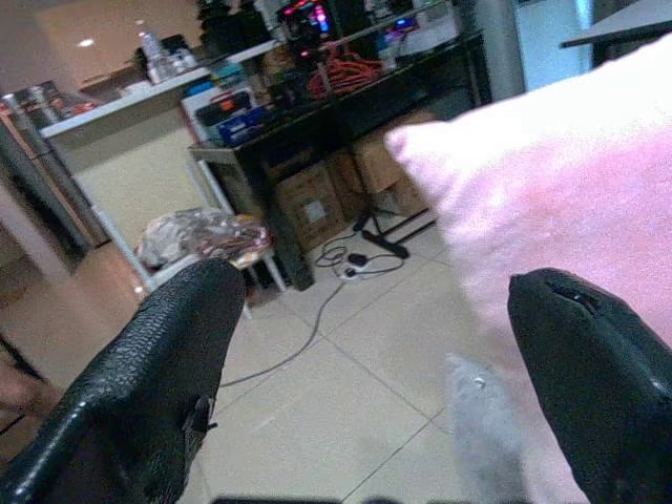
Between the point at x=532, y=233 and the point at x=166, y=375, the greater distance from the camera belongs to the point at x=532, y=233.
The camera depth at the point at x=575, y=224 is 0.22 m.
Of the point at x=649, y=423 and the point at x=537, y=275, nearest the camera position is the point at x=649, y=423.
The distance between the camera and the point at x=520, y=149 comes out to 0.23 m.
